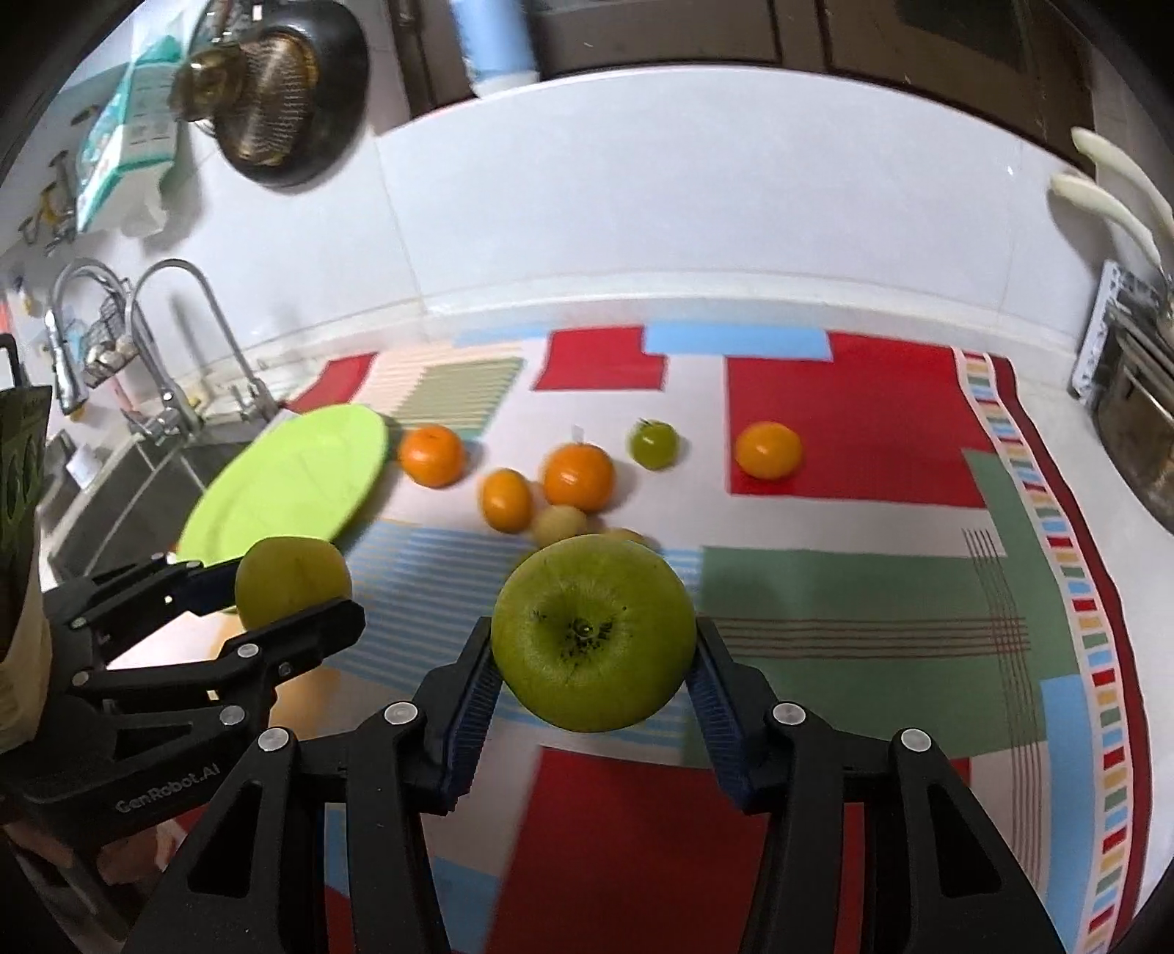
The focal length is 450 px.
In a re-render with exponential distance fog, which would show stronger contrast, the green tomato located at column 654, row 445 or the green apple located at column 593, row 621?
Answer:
The green apple
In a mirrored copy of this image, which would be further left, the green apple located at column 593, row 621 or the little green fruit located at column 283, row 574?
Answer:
The green apple
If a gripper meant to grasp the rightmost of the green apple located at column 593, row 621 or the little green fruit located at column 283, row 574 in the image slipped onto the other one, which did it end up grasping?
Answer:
The little green fruit
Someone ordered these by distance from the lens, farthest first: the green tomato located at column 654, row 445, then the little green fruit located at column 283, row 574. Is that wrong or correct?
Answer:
Correct
